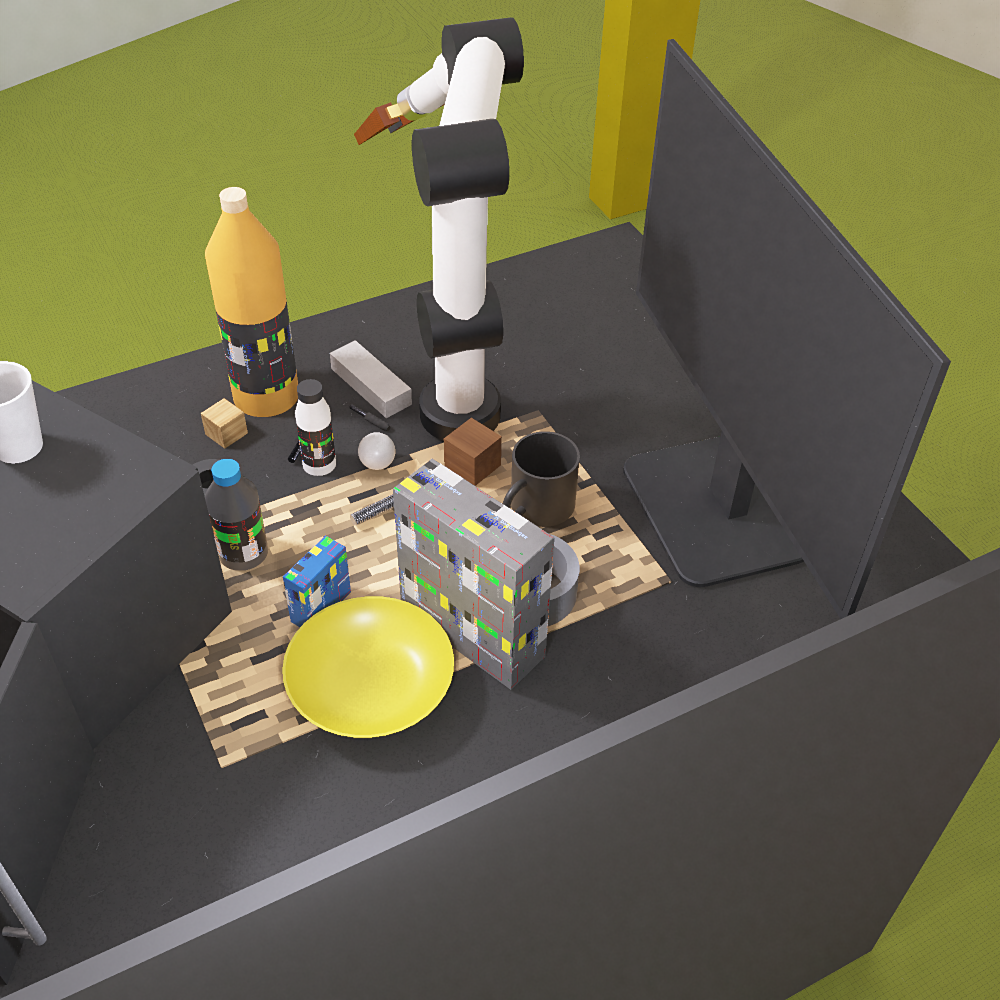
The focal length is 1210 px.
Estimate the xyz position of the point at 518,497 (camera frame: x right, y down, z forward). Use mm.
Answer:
(22, -3, 1449)

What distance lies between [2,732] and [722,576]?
0.789 m

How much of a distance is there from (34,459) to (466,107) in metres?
0.600

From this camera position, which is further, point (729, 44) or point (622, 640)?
point (729, 44)

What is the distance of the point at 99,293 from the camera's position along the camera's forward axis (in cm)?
316.8

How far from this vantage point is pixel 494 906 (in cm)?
111.7

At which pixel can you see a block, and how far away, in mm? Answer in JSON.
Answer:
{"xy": [472, 451], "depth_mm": 1479}

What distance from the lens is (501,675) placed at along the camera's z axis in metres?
1.299

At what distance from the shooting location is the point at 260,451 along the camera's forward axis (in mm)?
1548

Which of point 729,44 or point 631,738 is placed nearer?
point 631,738

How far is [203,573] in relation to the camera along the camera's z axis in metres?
1.286

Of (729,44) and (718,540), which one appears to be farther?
(729,44)

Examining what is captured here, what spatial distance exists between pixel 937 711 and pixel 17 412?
1.016 m

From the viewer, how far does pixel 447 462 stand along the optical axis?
1519 millimetres

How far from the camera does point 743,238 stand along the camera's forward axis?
125.0cm

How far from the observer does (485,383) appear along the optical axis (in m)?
1.587

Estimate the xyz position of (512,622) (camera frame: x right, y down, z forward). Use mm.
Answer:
(13, 123, 1217)

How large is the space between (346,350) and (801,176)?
7.817ft
